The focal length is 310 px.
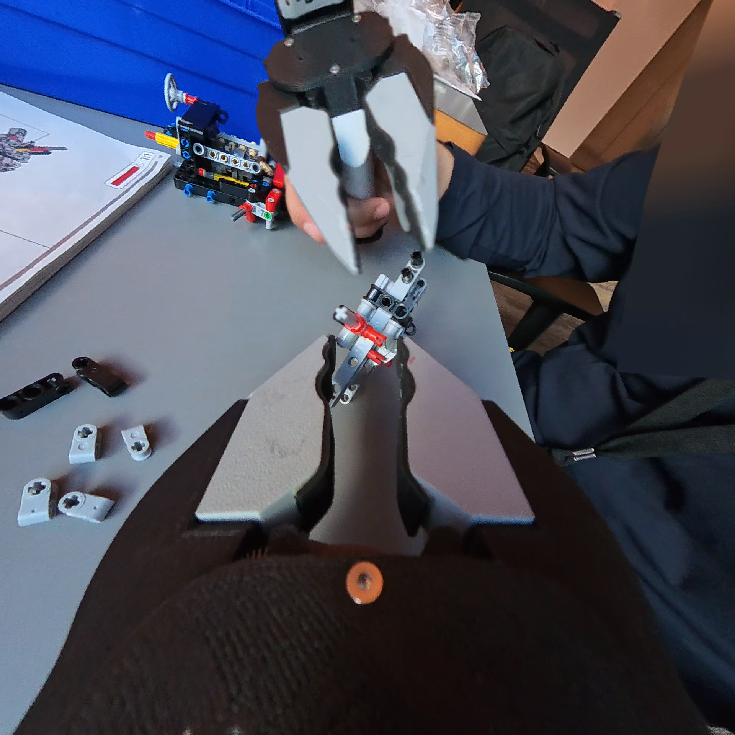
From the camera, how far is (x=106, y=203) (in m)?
0.204

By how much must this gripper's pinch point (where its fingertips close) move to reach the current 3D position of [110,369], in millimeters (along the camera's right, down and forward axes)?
(-128, 16, 2)

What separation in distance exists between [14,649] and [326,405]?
0.127m

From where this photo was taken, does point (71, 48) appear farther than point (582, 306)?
No

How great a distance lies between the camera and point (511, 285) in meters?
0.461

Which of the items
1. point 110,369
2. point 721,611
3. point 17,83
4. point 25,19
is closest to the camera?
point 110,369

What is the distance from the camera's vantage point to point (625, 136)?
3.791 meters

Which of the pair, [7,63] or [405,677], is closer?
[405,677]

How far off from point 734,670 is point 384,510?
227 mm

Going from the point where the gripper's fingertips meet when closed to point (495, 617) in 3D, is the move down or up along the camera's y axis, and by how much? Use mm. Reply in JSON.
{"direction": "down", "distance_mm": 52}

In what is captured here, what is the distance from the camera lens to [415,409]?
0.091m

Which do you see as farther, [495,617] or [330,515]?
[330,515]

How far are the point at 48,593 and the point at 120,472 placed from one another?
4.2 centimetres

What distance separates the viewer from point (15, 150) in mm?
200

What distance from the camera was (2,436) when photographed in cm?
12.5

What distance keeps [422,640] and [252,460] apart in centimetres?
5.0

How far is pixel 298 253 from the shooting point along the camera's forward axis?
0.848 ft

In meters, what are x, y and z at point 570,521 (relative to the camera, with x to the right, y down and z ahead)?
(0.041, 0.031, 0.062)

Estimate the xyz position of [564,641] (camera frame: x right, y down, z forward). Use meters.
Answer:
(0.028, 0.039, 0.044)

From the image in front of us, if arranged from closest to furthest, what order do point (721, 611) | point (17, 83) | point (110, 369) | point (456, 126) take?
point (110, 369) < point (721, 611) < point (17, 83) < point (456, 126)

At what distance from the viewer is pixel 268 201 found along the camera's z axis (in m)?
0.236

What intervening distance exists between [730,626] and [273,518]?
0.281m

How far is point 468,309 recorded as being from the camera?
0.309 metres

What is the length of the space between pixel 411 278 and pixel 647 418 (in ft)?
0.736

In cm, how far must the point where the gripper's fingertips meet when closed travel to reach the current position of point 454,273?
23.0

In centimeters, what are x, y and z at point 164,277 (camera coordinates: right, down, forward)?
(-12.8, -5.7, 19.5)

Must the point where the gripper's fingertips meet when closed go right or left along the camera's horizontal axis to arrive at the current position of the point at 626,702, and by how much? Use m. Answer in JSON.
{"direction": "right", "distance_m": 0.033}
